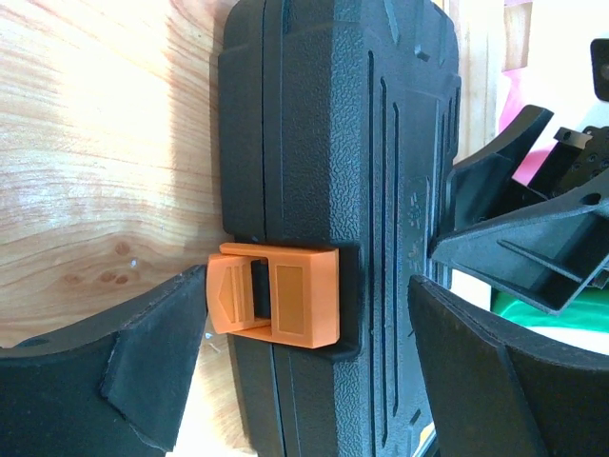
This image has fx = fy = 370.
Operator: How far left or right should I steer the arm to line up with the orange latch seen at column 274, row 305? Answer in a sentence.
Robot: It comes to 1.2 centimeters to the left.
